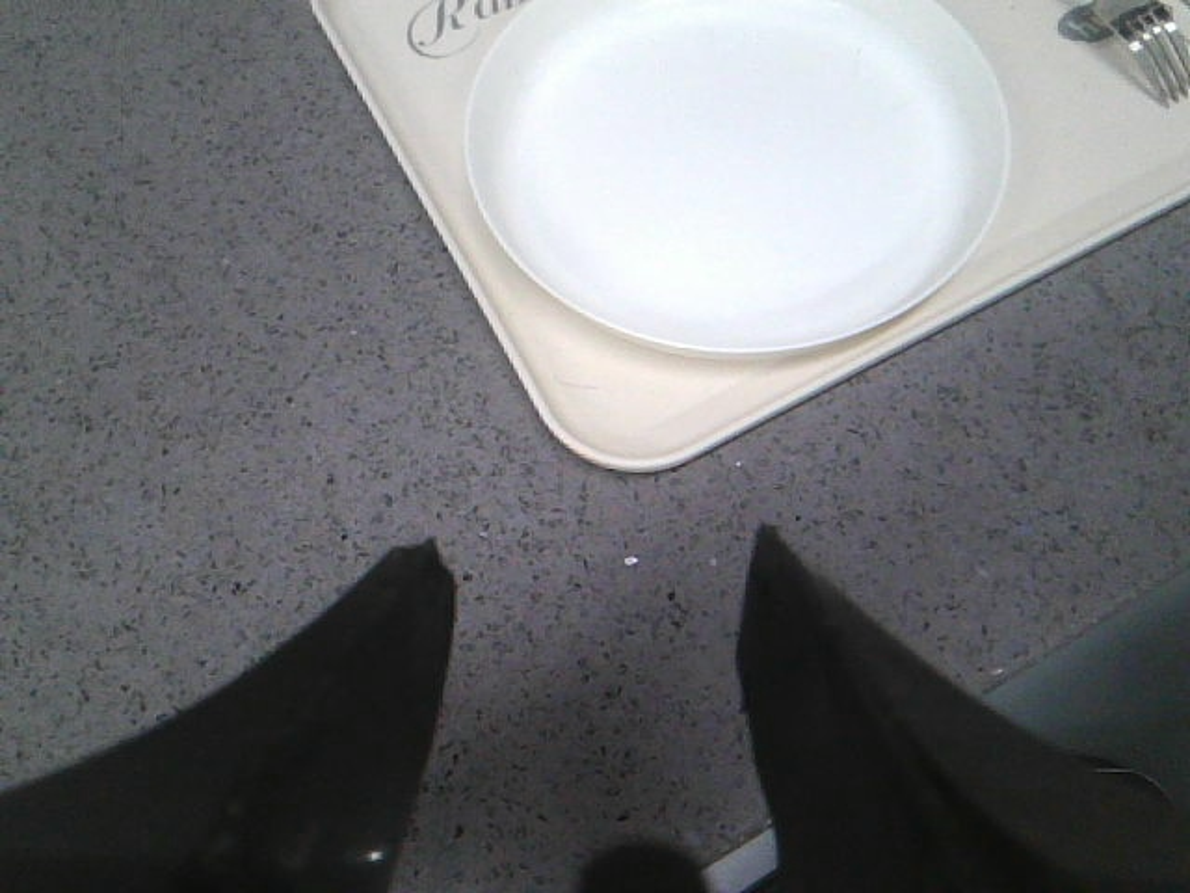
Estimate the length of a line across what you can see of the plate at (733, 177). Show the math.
Real size ~ 17.9 cm
Opposite edges: (469, 178), (1004, 178)
Apparent size = 1004 - 469 = 535 px
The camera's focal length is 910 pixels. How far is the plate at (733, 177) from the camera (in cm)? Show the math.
Depth = focal length * real size / apparent size = 910 * 17.9 / 535 = 30.4 cm
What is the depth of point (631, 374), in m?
0.295
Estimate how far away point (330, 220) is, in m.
0.332
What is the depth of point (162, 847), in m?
0.061
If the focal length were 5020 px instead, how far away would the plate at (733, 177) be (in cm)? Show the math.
Depth = focal length * real size / apparent size = 5020 * 17.9 / 535 = 168.0 cm
